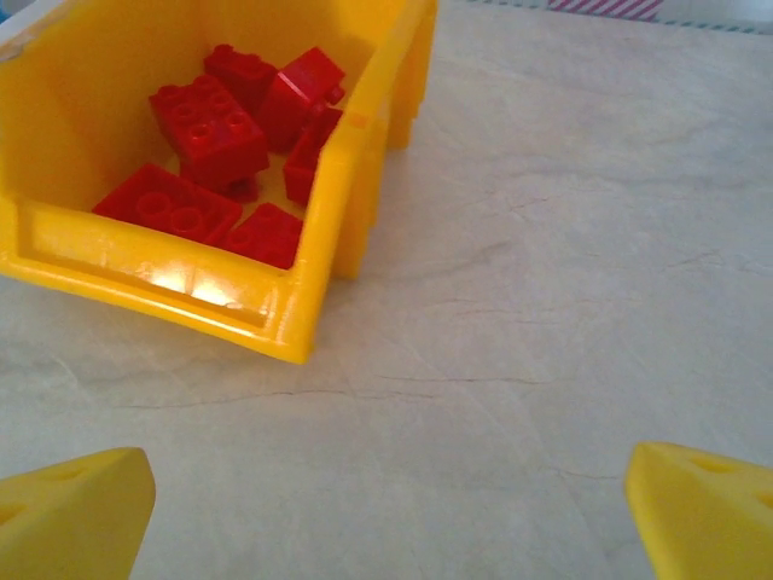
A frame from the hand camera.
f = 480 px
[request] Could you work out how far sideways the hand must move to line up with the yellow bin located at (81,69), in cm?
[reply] left: 11.1 cm
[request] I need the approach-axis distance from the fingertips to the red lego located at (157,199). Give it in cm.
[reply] 11.9 cm
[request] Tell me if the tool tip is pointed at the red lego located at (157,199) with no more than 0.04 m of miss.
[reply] no
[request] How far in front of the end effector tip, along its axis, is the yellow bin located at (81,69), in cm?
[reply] 12.1 cm
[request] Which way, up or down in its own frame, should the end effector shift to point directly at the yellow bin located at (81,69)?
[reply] up
